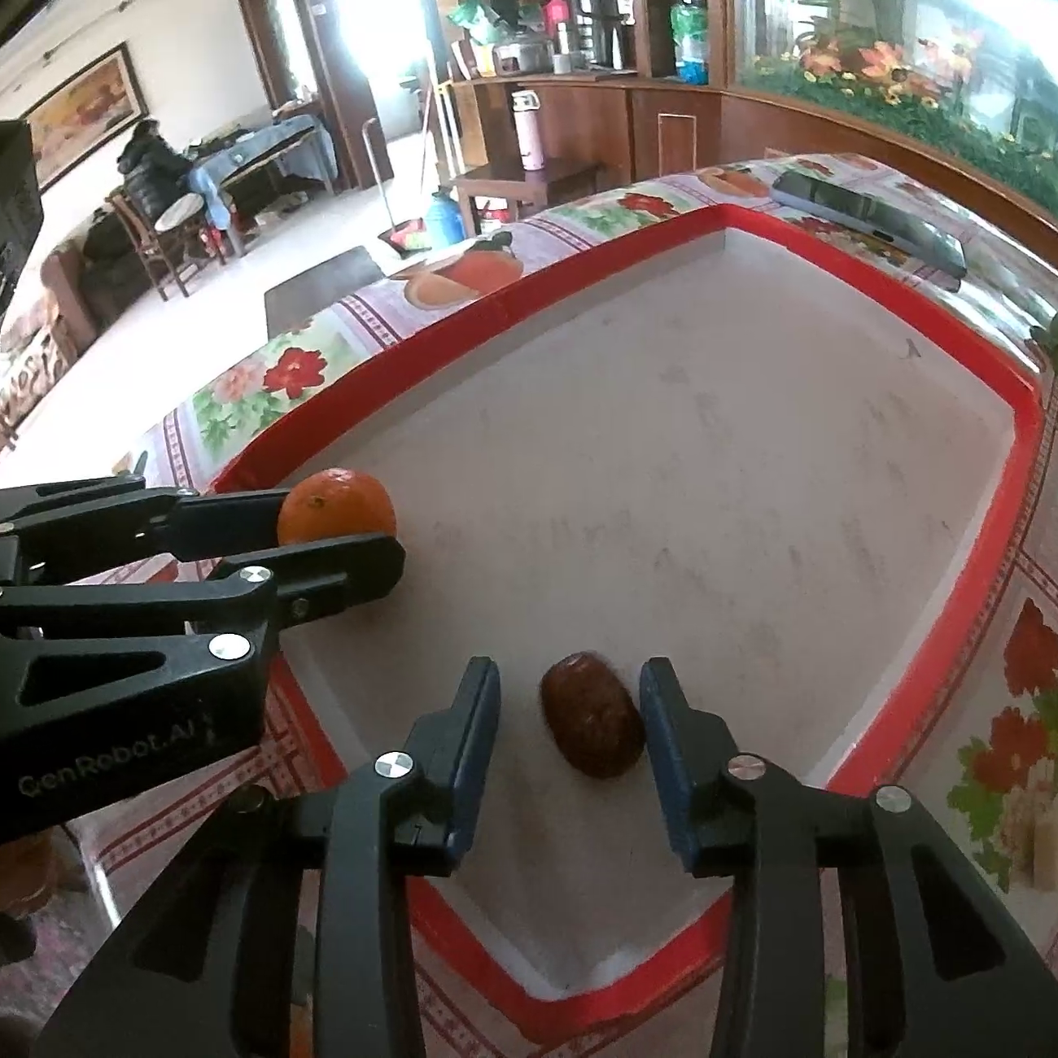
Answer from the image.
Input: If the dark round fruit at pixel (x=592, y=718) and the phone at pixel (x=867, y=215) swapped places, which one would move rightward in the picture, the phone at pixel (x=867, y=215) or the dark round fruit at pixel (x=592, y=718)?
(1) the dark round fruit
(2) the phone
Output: (1)
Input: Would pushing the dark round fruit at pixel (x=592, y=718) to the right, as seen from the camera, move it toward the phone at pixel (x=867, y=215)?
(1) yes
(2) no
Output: (1)
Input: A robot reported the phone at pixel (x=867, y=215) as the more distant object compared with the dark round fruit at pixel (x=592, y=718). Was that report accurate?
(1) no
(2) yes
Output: (2)
